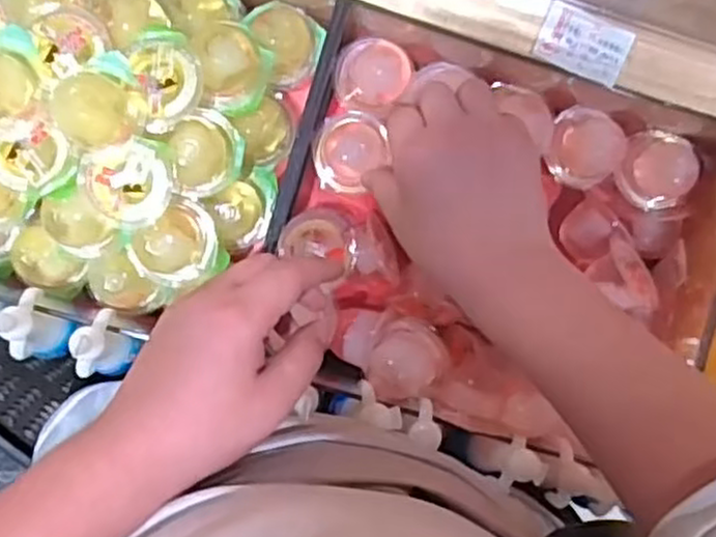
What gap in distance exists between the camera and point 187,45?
46.1cm

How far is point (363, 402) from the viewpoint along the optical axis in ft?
1.661

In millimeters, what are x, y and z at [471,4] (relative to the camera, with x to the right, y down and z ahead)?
(75, -174, 513)

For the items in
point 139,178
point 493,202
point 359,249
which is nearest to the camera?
point 493,202

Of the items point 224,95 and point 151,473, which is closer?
point 151,473

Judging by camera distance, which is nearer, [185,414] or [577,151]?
[185,414]

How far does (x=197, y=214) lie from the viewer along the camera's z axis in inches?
19.68

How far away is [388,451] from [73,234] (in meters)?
0.234

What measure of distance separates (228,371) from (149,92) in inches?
7.55

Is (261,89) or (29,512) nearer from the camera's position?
(29,512)

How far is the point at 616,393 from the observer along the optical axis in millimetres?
368

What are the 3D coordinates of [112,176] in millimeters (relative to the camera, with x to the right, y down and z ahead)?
(-147, -55, 464)

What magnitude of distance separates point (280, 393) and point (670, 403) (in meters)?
0.183

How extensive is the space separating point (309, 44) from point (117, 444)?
0.996ft

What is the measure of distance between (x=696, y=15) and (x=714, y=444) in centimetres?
31.3

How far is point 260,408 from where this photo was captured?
1.231ft

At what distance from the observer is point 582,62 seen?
518 mm

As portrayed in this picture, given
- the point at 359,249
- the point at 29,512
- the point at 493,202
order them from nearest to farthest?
the point at 29,512 → the point at 493,202 → the point at 359,249

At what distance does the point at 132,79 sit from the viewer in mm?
462

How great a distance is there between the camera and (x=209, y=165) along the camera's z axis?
1.617 feet

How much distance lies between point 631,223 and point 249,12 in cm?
32.5

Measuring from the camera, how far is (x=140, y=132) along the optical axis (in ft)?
1.512

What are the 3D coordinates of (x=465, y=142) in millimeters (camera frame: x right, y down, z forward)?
(58, -68, 424)
